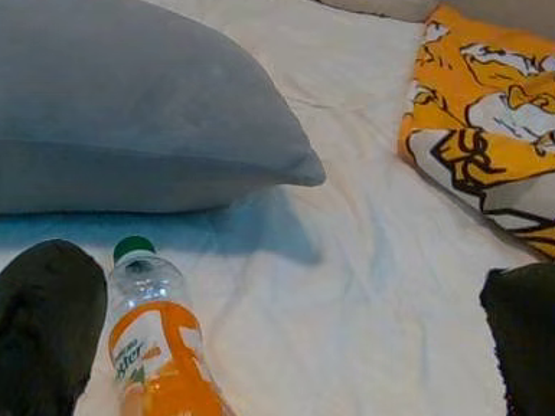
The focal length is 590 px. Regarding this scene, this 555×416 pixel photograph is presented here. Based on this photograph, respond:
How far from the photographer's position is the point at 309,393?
0.347 meters

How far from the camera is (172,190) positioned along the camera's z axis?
412 millimetres

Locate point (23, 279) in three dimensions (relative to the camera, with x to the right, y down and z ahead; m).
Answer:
(-0.035, 0.010, 0.079)

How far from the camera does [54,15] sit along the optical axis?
373 mm

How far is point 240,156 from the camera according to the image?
39.1 cm

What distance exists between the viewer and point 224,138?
0.387 metres

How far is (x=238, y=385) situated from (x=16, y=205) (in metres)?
0.198

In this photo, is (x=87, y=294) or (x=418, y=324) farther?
(x=418, y=324)

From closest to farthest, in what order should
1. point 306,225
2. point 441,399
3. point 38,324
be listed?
point 38,324 → point 441,399 → point 306,225

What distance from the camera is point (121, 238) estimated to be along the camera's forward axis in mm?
431

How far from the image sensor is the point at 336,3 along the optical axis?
1185 mm

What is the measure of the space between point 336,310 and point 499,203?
200 mm

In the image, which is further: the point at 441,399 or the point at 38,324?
the point at 441,399

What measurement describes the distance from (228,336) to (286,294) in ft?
0.198

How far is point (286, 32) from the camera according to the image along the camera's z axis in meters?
0.966

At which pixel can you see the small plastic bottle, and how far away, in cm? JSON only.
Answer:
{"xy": [160, 392], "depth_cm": 27.1}

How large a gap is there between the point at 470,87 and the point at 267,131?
0.559m

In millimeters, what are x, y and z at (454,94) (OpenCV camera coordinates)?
(239, -154, 816)
